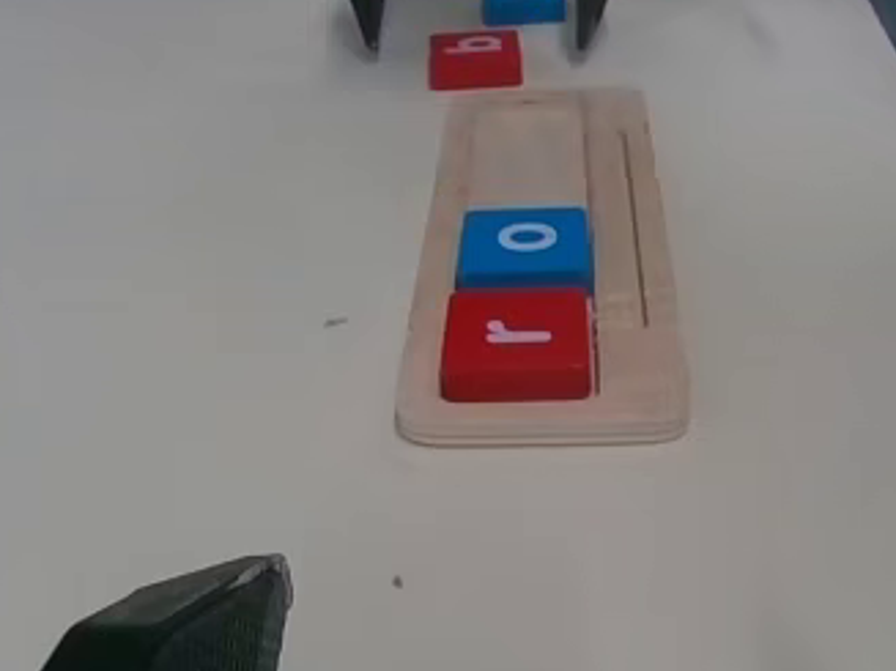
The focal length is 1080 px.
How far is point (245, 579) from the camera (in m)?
0.096
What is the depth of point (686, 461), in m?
0.218
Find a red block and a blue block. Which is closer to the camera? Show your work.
Red block: at (516, 340), depth ≈ 23.4 cm
Blue block: at (527, 245), depth ≈ 26.3 cm
Comparison: 23.4 < 26.3
Closer: red block
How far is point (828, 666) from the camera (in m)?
0.178
